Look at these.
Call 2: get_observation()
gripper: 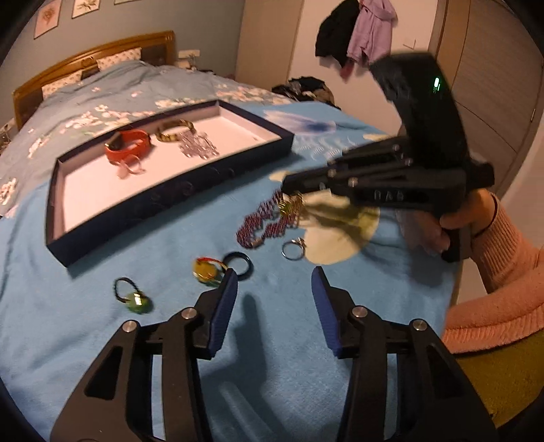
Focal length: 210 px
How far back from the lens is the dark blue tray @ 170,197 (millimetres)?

171

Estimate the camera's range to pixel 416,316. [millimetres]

134

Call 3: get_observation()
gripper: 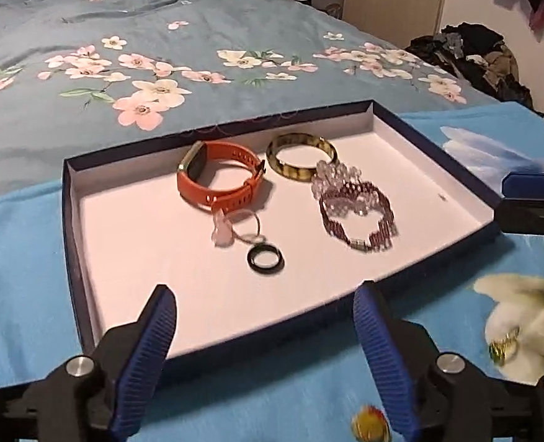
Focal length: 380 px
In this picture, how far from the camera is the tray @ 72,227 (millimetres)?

226

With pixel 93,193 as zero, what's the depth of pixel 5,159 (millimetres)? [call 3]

116

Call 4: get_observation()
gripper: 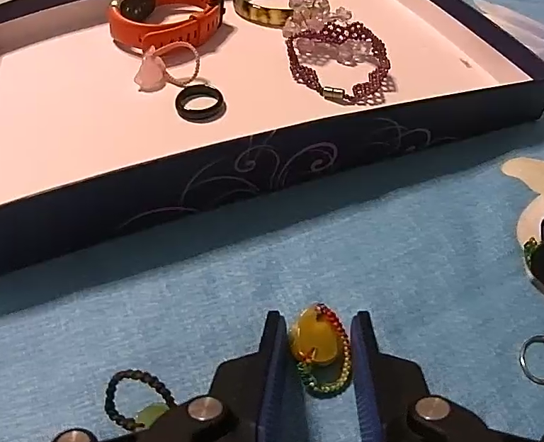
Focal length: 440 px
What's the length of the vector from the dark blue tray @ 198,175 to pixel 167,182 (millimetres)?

10

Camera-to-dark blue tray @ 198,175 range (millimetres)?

142

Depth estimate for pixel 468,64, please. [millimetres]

243

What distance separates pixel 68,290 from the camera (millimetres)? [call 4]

135

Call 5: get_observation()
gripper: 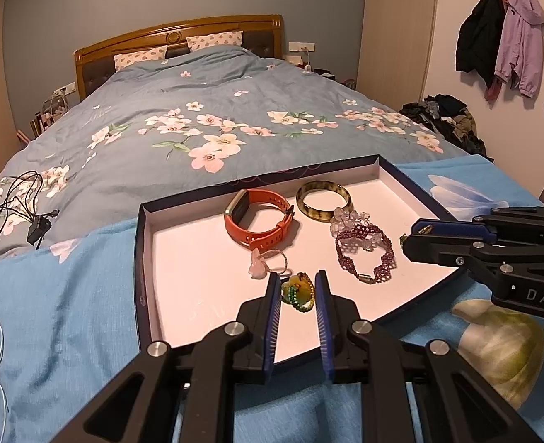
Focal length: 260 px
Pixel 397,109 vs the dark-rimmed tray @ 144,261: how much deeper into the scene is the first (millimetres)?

1664

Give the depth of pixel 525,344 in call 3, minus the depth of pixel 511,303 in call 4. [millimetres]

58

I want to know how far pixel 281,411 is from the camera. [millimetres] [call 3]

172

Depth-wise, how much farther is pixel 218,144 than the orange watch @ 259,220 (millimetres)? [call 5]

251

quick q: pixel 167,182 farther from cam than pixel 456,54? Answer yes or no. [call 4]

No

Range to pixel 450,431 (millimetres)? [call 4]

69

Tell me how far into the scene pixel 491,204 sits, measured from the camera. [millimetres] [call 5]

271

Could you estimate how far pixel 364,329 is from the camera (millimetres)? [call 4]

112

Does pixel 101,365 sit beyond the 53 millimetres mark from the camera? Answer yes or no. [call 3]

Yes

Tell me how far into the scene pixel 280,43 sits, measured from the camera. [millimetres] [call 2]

1535

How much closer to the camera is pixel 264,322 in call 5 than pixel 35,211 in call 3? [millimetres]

173

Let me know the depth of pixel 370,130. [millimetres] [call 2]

425

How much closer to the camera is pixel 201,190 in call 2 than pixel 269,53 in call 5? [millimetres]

1609

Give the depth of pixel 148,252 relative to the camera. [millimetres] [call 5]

224

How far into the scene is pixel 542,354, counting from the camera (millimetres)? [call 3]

191

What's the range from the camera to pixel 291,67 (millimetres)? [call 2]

1632

